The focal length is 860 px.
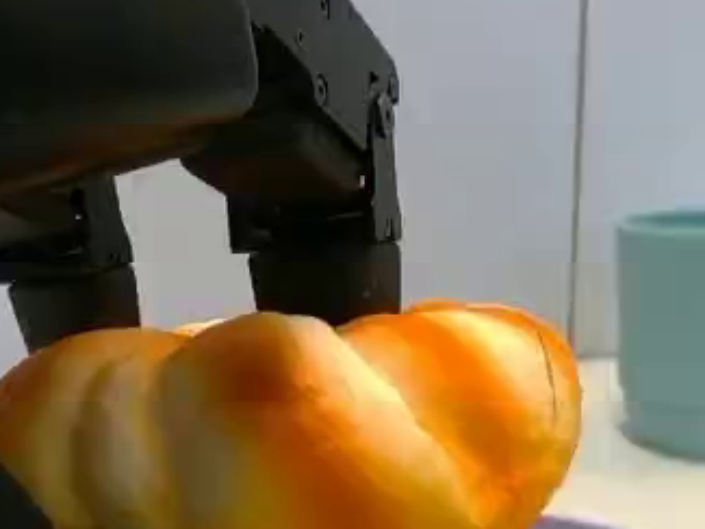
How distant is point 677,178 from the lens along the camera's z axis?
0.516 meters

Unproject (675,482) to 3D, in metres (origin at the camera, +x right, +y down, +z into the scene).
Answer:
(0.131, 0.089, 0.354)

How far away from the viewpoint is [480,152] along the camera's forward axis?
19.28 inches

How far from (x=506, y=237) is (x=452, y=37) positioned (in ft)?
0.381

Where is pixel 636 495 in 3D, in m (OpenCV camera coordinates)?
(0.112, 0.092, 0.343)

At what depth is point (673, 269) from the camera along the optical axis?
0.362 meters

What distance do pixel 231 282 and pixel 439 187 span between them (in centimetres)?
12.8

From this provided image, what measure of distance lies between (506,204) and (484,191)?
0.050 ft

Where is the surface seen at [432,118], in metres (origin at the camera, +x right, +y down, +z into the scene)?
(0.042, -0.079, 0.479)

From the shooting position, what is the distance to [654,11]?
48.8 centimetres

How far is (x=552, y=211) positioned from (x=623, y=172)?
4.6 centimetres

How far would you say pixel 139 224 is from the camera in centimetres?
46.4

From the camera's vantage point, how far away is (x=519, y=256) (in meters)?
0.510

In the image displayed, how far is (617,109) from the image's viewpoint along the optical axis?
49.8 centimetres

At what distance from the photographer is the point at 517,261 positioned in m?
0.510

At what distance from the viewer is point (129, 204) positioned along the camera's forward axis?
460 mm
